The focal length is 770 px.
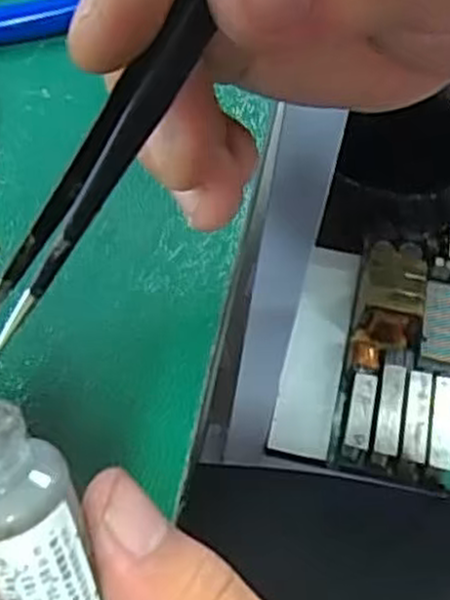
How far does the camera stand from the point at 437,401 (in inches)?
32.76

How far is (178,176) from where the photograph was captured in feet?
0.411

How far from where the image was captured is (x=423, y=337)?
899mm

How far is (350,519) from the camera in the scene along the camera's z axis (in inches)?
17.21

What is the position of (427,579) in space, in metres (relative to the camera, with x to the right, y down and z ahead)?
(0.107, 0.147, 0.412)

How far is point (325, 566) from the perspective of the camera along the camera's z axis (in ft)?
1.364

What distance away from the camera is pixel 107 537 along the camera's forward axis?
0.120m

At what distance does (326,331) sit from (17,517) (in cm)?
82.4

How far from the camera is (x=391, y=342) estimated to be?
3.000 feet

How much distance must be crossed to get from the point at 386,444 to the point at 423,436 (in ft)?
0.131

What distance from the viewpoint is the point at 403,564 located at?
41.6cm

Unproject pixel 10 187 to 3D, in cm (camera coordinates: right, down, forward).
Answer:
(-7.0, -3.7, 24.8)

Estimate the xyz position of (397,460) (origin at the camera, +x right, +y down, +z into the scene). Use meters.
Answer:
(0.180, 0.167, 0.805)

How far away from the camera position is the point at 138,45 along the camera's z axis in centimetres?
11.2
